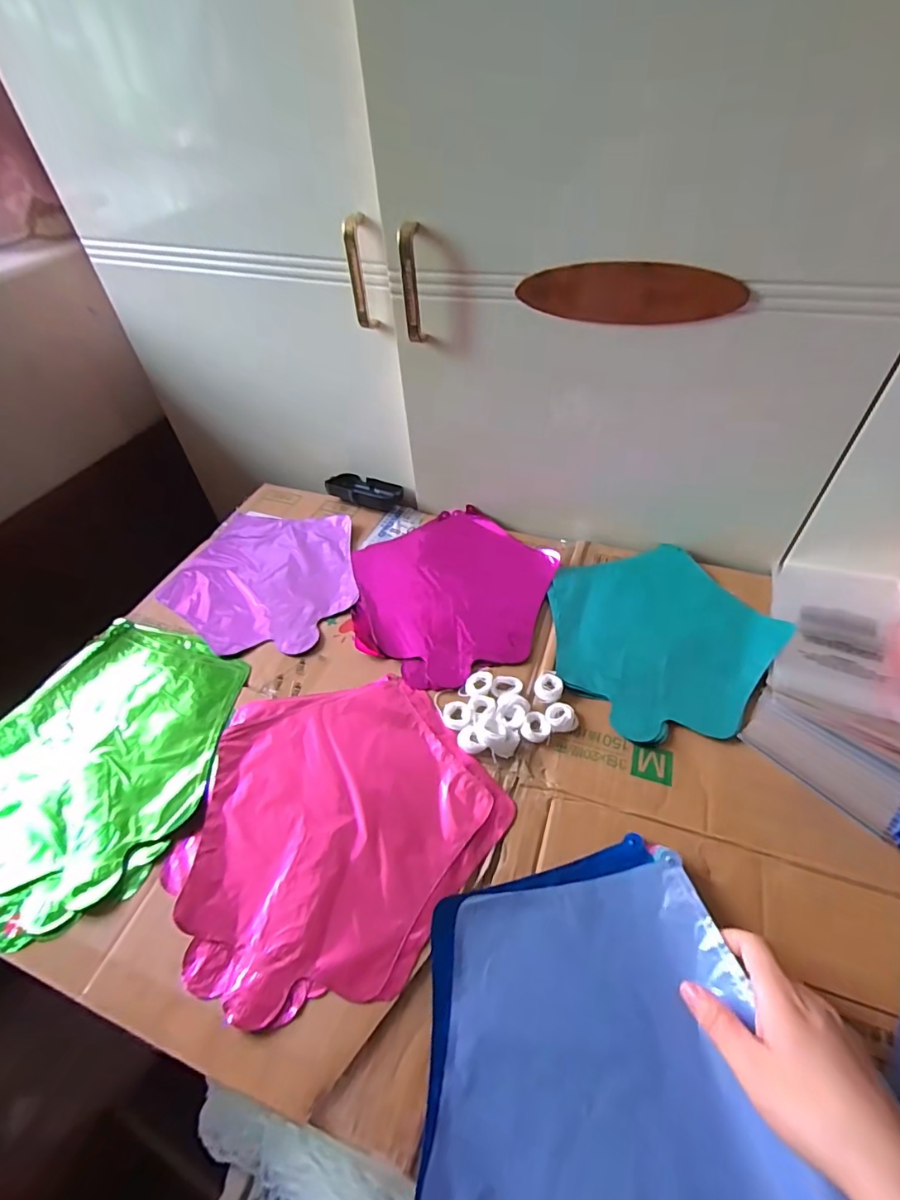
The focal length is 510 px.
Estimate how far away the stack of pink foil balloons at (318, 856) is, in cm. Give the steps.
Endpoints: (428, 694), (221, 1009)
True size ≈ 30.9 cm
Size in the image = √((428 - 221)² + (1009 - 694)²) = 377 px
Distance = focal length · true size / size in the image = 510 · 30.9 / 377 = 41.8 cm
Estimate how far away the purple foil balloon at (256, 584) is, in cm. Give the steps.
Endpoints: (154, 594), (358, 594)
True size ≈ 24.8 cm
Size in the image = 358 - 154 = 204 px
Distance = focal length · true size / size in the image = 510 · 24.8 / 204 = 62.0 cm
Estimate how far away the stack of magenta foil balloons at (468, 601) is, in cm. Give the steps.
Endpoints: (352, 564), (559, 564)
True size ≈ 23.8 cm
Size in the image = 559 - 352 = 207 px
Distance = focal length · true size / size in the image = 510 · 23.8 / 207 = 58.6 cm
